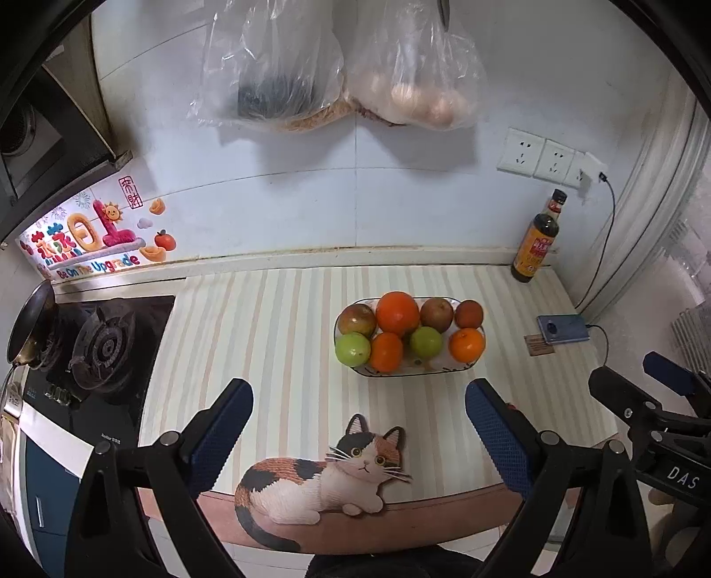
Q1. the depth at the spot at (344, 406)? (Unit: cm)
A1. roughly 41.8 cm

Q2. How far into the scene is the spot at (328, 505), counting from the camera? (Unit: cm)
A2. roughly 31.9 cm

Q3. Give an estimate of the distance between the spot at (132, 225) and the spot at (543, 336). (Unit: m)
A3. roughly 0.957 m

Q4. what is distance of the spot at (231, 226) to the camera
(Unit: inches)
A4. roughly 19.8 in

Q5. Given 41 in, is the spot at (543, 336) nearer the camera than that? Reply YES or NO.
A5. YES

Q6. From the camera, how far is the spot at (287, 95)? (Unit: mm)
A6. roughly 233 mm

